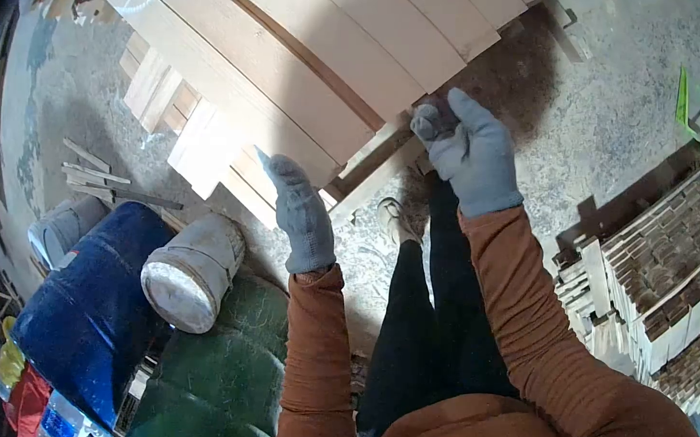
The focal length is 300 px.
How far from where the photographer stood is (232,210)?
1.114m

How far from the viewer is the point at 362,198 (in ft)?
2.986

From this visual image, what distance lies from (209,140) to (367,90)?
46.4 cm

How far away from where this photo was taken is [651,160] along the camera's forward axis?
0.734 metres

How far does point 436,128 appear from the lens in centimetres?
25.8

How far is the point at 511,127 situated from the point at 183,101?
0.901 metres

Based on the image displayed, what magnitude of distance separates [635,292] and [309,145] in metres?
1.103

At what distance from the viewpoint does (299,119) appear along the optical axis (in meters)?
0.259

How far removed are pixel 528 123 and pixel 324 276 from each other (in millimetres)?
855

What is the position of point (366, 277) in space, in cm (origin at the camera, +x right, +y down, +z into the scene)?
(6.5, 24.2, 119.8)

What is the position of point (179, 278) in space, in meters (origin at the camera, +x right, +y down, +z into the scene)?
(-0.560, 0.175, 0.823)

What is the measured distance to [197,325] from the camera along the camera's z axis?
89.6cm

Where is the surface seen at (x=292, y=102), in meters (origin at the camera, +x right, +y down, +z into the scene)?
(-0.055, -0.105, 0.251)

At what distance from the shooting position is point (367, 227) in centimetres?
107.1

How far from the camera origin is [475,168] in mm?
231

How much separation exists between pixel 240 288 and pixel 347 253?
1.525 ft

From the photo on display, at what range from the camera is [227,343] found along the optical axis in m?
0.935
